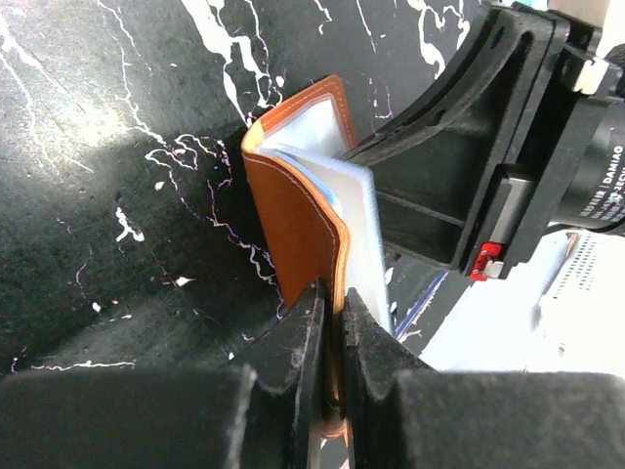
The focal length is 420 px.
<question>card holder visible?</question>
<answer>Yes</answer>
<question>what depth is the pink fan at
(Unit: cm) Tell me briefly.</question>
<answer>This image doesn't seem to have a pink fan in it.</answer>
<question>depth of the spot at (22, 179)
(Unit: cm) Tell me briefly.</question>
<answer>The depth of the spot at (22, 179) is 13.4 cm.</answer>
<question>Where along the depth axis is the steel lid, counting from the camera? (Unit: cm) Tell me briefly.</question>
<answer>I don't see the steel lid anywhere in the frame.</answer>
